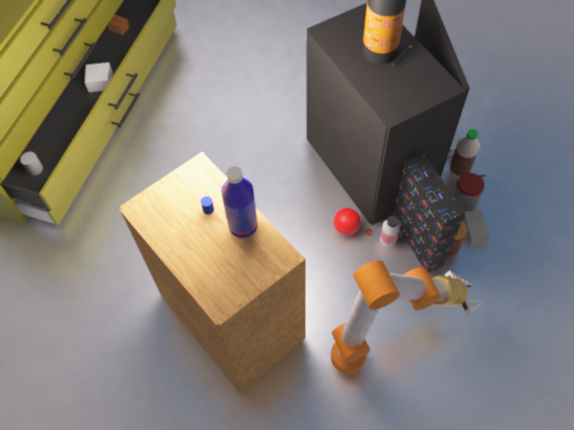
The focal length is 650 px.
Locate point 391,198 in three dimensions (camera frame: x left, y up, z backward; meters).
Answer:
(-0.294, 0.047, -1.821)

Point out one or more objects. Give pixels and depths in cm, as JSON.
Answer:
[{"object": "block", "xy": [476, 227], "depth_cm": 185.2}]

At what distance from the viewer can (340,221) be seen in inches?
72.30

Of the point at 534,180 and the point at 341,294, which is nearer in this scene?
the point at 341,294

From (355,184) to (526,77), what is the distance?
78.0cm

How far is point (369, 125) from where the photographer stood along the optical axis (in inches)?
62.78

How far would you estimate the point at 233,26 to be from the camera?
2334mm

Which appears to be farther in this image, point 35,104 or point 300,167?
point 300,167

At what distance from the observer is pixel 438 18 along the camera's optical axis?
66.31 inches

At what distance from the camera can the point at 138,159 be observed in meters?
2.045

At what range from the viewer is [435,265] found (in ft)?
5.896

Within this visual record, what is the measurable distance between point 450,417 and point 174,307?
75.5 centimetres

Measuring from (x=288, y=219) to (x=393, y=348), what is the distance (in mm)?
485

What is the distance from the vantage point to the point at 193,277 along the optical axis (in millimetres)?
1309

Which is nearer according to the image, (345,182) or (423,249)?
(423,249)

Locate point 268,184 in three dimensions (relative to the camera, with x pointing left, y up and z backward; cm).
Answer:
(5.6, 9.2, -198.3)

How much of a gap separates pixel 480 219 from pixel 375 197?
33.2 cm

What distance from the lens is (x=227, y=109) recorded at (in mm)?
2138
